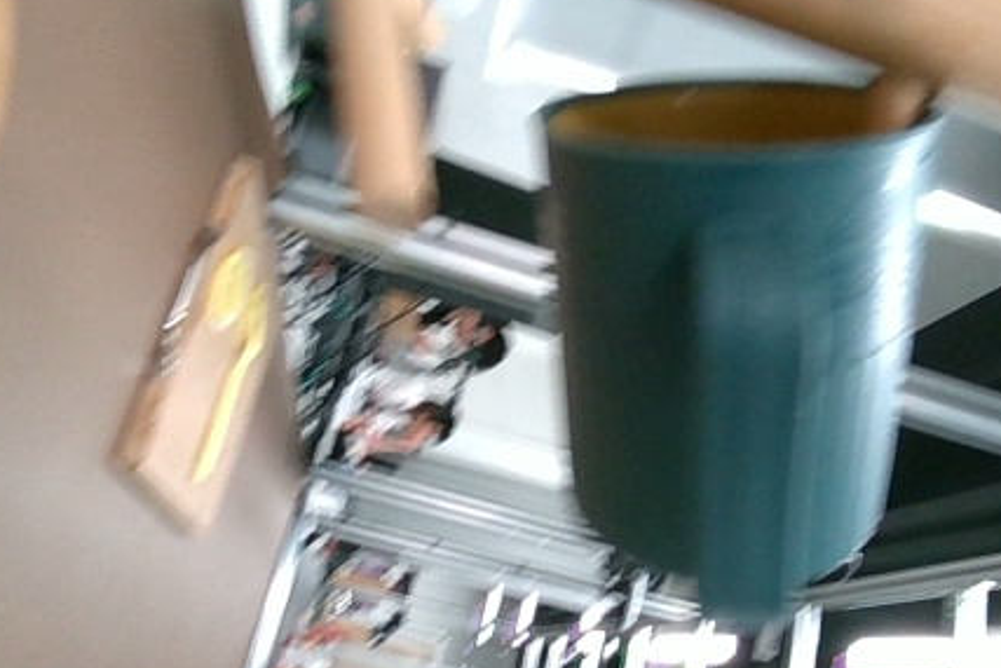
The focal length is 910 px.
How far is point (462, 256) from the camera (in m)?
0.812
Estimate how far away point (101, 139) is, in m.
0.423
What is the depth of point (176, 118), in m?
0.517
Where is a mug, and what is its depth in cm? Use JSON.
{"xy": [739, 230], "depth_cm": 15.8}
